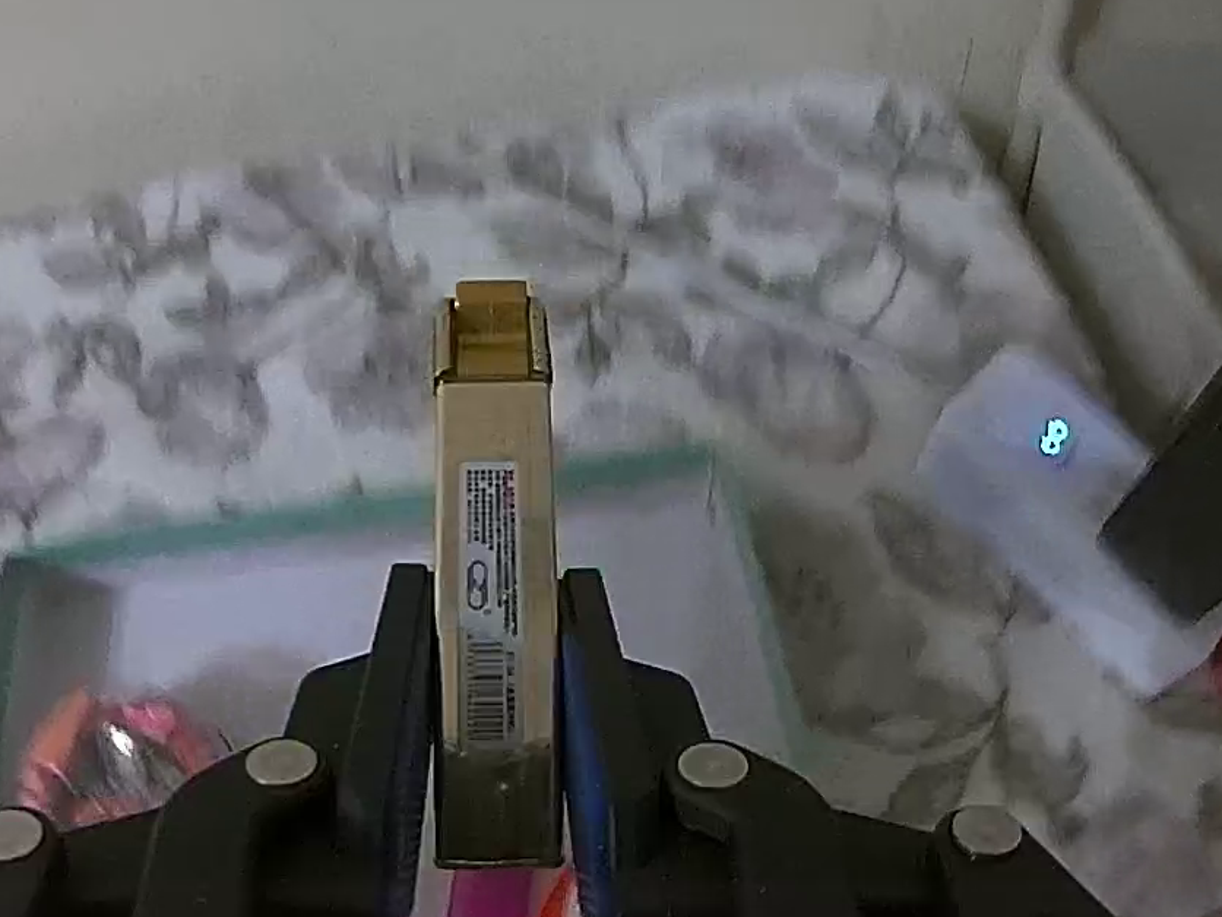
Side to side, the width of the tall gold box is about 1.5 cm.
